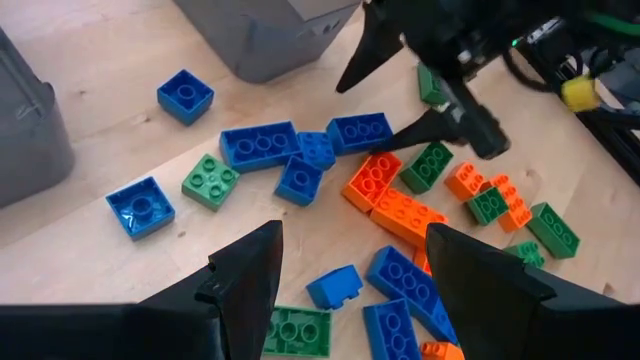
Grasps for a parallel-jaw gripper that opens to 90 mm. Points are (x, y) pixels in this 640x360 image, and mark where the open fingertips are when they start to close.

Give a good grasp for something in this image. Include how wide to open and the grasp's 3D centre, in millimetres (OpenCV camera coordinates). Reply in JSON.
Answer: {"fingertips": [[160, 82], [211, 122]], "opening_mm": 55, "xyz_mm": [-119, -71, 281]}

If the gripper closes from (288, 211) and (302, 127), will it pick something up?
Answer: Yes

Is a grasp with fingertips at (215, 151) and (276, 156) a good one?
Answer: No

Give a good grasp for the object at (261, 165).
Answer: [[257, 122], [268, 206]]

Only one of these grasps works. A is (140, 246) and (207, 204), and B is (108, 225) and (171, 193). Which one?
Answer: B

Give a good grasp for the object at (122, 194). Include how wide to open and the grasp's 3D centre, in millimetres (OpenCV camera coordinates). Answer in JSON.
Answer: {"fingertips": [[104, 232], [179, 194]], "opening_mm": 55, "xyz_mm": [-131, 21, 236]}

